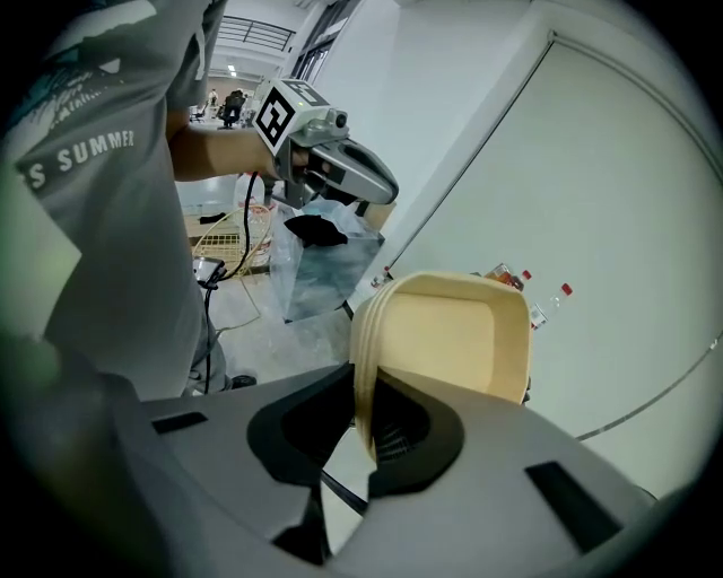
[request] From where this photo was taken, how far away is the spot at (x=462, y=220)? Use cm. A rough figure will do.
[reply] 85 centimetres
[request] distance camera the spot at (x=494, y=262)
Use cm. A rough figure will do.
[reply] 76 centimetres
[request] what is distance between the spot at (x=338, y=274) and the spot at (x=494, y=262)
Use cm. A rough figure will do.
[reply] 88 centimetres
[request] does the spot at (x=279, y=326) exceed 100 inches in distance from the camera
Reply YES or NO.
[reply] NO
